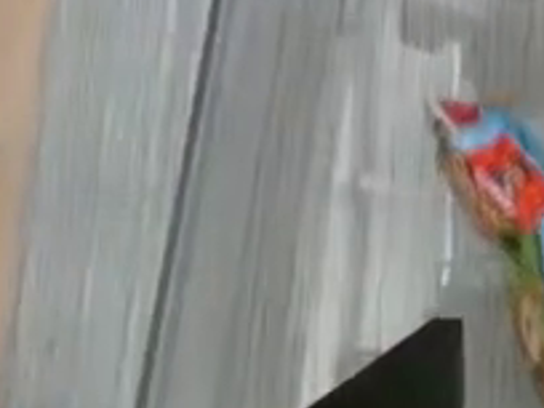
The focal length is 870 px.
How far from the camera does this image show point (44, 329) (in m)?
0.31

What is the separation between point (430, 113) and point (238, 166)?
2.64 inches

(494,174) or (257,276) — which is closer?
(494,174)

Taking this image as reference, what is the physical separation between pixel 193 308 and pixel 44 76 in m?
0.10

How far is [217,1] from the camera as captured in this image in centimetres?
31.4

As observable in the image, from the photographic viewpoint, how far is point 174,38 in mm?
315

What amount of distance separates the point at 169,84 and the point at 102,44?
0.092 feet

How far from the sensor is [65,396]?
30.2 centimetres

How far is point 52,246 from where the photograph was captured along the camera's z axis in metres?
0.31

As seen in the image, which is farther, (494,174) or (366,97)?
(366,97)

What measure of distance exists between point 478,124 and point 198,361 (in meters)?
0.12

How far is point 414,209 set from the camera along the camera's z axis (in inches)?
11.32

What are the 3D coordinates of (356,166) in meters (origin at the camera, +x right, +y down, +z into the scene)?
(0.029, -0.013, 0.294)

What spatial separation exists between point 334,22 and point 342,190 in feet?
0.20

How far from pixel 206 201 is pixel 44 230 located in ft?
0.18

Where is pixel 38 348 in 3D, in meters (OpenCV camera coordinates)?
(-0.073, 0.047, 0.307)

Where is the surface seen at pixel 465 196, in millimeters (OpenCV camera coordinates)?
(62, -3, 272)

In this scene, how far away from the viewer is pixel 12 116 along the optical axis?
0.32 meters

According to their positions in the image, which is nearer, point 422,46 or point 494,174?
point 494,174

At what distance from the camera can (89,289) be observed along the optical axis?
0.31m

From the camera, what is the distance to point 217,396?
11.49 inches
